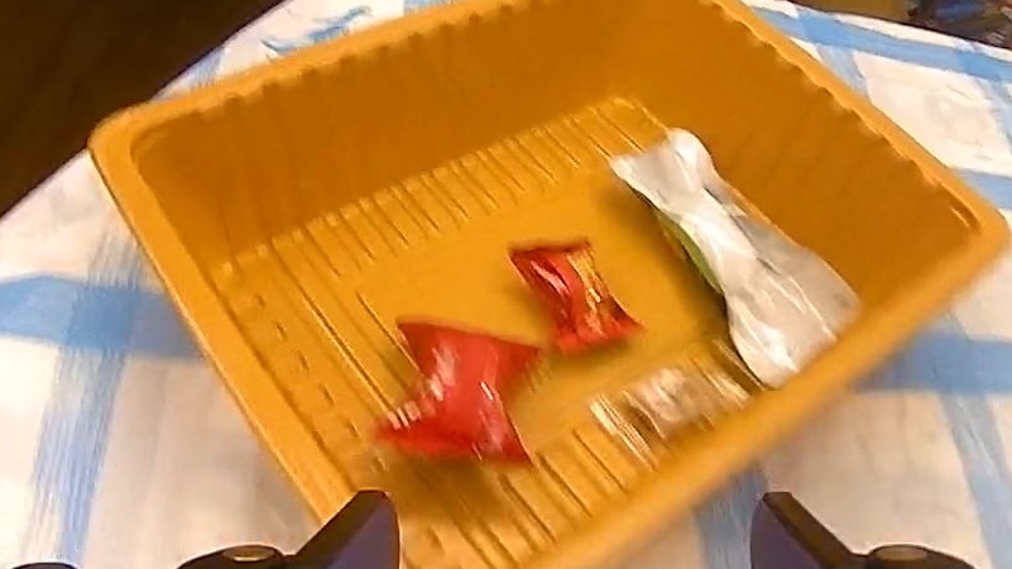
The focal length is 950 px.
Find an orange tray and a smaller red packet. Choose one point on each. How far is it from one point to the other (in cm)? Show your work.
Orange tray: pixel (196, 149), depth ≈ 31.1 cm
Smaller red packet: pixel (572, 296), depth ≈ 34.0 cm
Offset across the image ≈ 14.2 cm
Depth offset = 34.0 − 31.1 = 2.9 cm
Total distance = √(offset across the image² + depth offset²) = √(14.2² + 2.9²) = 14.5 cm
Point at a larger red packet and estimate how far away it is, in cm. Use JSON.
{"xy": [456, 392], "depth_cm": 28.5}
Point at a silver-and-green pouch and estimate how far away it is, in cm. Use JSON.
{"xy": [733, 269], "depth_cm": 36.0}
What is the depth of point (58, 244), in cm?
33.3
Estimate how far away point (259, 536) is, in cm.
27.6
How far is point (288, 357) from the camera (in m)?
0.32
